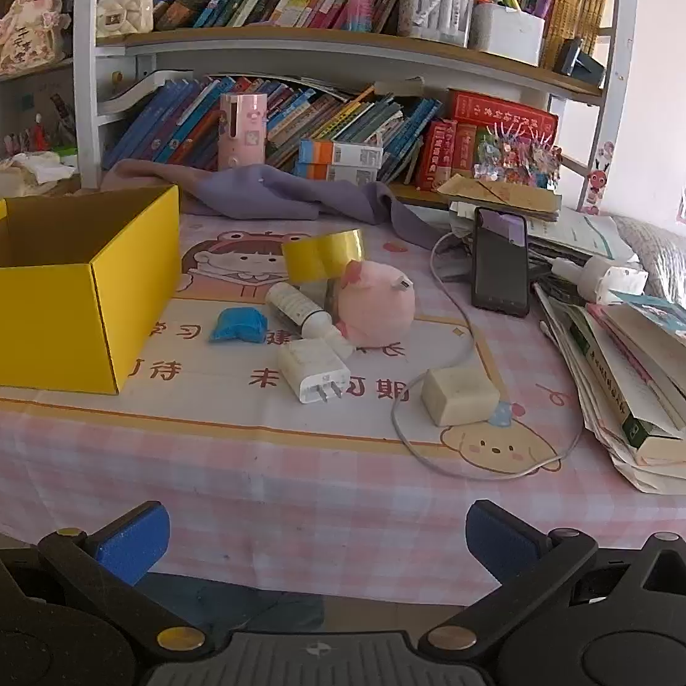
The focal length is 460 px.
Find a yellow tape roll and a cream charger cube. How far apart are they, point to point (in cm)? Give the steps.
Yellow tape roll: at (323, 254), depth ≈ 43.5 cm
Cream charger cube: at (459, 396), depth ≈ 34.2 cm
Gap across the image ≈ 17.2 cm
Depth gap = 43.5 − 34.2 = 9.3 cm
Total distance = √(gap across the image² + depth gap²) = √(17.2² + 9.3²) = 19.6 cm
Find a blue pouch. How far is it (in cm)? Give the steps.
Pixel: (237, 325)
Opposite edges: (215, 324), (267, 325)
Apparent size = √((267 − 215)² + (325 − 324)²) = 52 px
True size ≈ 5.0 cm
Distance = focal length × true size / apparent size = 460 × 5.0 / 52 = 44.2 cm
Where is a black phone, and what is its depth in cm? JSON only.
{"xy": [501, 268], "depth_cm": 52.8}
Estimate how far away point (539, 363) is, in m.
0.44
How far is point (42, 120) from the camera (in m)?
0.88
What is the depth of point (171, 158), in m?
0.78
